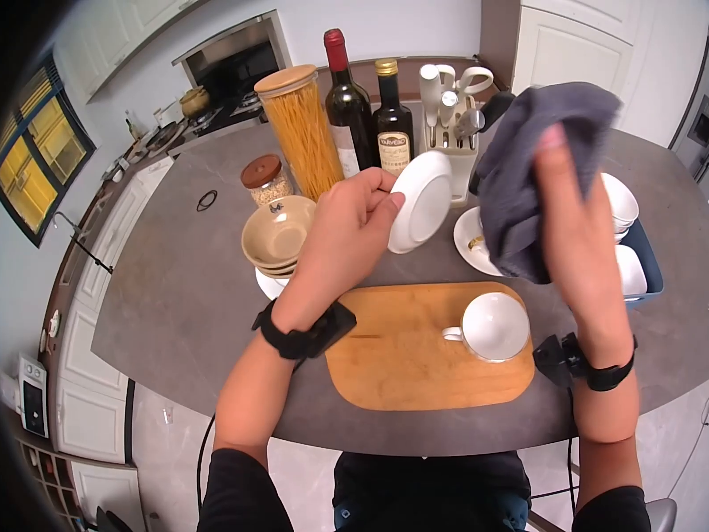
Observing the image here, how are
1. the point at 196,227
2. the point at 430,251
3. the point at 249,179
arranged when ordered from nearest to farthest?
1. the point at 430,251
2. the point at 249,179
3. the point at 196,227

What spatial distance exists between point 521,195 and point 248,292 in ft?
1.519

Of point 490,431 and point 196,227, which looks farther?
point 196,227

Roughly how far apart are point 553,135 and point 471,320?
9.73 inches

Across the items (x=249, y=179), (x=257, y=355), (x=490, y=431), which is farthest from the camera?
(x=249, y=179)

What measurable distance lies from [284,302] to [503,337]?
0.828 ft

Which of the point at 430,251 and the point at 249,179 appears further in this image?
the point at 249,179

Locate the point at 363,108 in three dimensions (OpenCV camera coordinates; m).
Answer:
(0.006, -0.247, 0.378)

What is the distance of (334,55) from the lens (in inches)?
12.10

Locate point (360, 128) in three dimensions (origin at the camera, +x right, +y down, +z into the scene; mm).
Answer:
(3, -229, 416)

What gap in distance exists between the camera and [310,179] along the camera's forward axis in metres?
0.494

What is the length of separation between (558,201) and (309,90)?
0.382 m

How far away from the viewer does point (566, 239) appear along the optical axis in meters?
0.119

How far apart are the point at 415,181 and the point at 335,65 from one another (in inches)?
9.16

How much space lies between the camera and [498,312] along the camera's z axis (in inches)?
11.73

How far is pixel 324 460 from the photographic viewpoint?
107.4cm

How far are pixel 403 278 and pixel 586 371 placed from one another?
307mm

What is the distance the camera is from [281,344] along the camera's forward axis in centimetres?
24.2

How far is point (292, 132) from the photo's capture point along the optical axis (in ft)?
1.330

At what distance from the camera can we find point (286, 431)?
342 millimetres

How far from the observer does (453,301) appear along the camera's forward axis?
380mm

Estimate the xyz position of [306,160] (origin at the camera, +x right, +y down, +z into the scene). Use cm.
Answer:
(-9.0, -18.7, 45.8)
